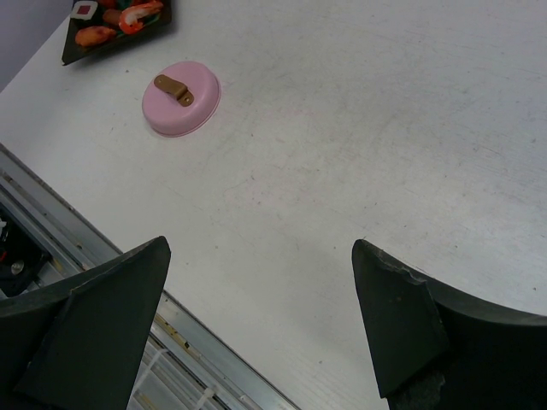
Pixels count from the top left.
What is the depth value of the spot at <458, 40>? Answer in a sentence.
That's 36.3 centimeters.
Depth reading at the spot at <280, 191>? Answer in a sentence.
It's 36.3 centimeters away.
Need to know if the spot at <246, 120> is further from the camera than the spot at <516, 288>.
Yes
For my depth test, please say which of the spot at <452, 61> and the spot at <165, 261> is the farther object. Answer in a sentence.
The spot at <452, 61> is farther.
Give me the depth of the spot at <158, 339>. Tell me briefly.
35.0 centimeters from the camera.
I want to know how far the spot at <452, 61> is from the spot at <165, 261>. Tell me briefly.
~36.8 centimeters
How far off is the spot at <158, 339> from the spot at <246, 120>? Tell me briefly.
27.0 centimeters or so.
